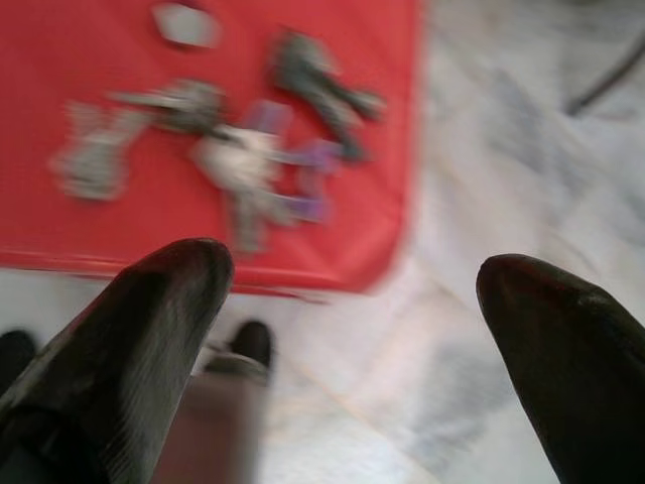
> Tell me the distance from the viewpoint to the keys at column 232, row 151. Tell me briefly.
19.2 cm, roughly.
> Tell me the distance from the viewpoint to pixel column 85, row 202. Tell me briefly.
19.5 cm, roughly.
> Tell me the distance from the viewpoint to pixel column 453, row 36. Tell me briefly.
80.5 cm, roughly.
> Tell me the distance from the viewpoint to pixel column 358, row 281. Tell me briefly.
21.4 cm, roughly.
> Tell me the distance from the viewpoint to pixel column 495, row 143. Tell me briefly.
77.9 cm, roughly.
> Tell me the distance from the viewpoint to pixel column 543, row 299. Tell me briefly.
7.5 cm, roughly.
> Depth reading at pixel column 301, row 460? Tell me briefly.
It's roughly 62.2 cm from the lens.
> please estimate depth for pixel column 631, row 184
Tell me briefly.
The depth is 80.3 cm.
